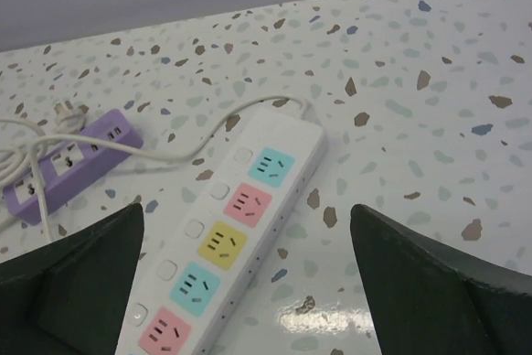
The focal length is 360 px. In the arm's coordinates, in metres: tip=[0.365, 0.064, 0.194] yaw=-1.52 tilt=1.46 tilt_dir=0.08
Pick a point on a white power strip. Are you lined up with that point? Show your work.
White power strip: at (182, 304)
Spot straight below the gripper: (302, 307)
Error right in the picture ≈ -0.093 m
Error up in the picture ≈ 0.001 m
Picture right, in the arm's axes = (cos(yaw), sin(yaw)) = (cos(-1.52), sin(-1.52)) = (0.051, -0.999)
Picture up, in the arm's axes = (-sin(yaw), cos(yaw)) = (0.999, 0.051)
Move = error right · picture right + error up · picture up = -0.093 · (0.051, -0.999) + 0.001 · (0.999, 0.051) = (-0.004, 0.093) m
Goal = tip + move = (0.365, 0.064) + (-0.004, 0.093) = (0.361, 0.157) m
Distance to move = √((-0.004)² + 0.093²) = 0.093 m
Lined up (within 0.02 m)? 0.093 ≥ 0.02, so no
